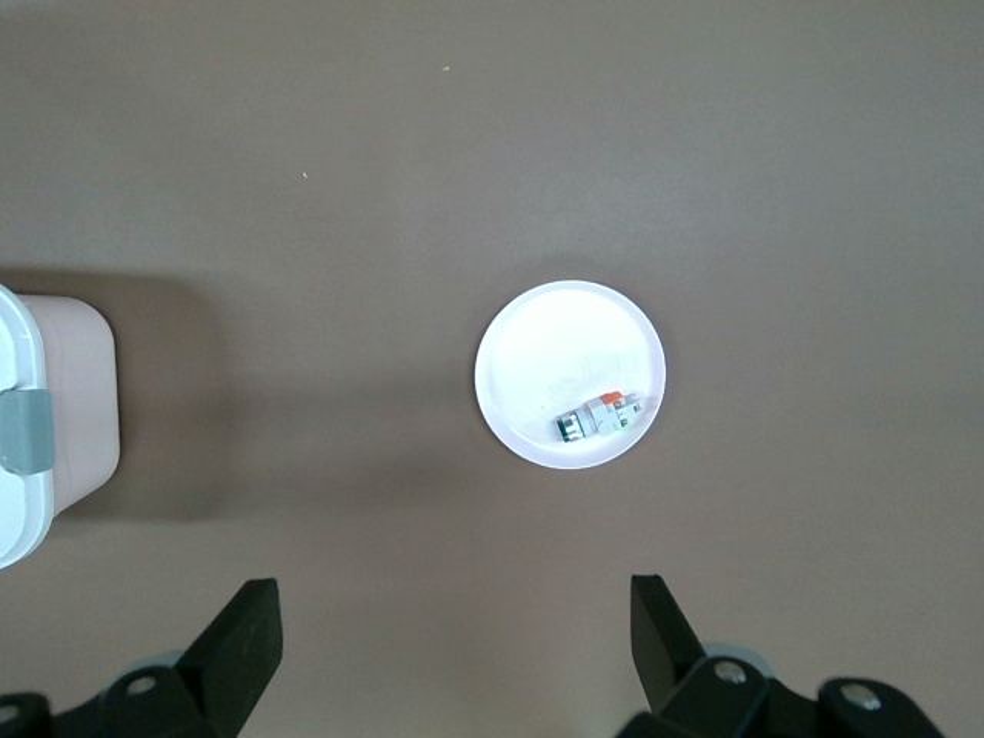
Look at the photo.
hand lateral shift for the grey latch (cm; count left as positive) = 34.1
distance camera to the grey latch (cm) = 44.4
